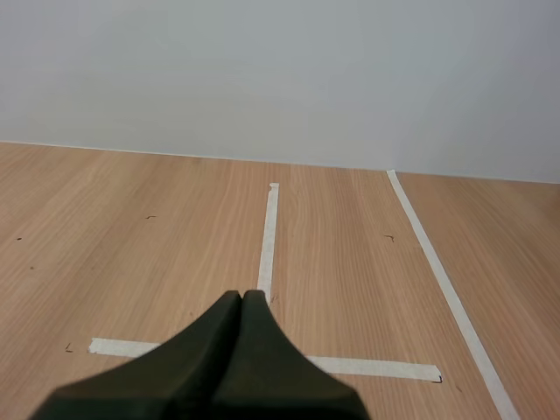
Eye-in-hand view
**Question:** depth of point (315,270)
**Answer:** 0.31 metres or so.

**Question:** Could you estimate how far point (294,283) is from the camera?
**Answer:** Looks like 0.30 metres.

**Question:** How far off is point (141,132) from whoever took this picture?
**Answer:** The camera is 0.46 metres from point (141,132).

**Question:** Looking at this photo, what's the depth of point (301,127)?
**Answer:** 0.45 metres, roughly.

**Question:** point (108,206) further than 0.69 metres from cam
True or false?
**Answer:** false

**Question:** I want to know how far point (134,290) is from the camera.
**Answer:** 0.28 metres or so.

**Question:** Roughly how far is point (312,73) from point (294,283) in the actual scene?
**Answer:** About 0.26 metres apart.

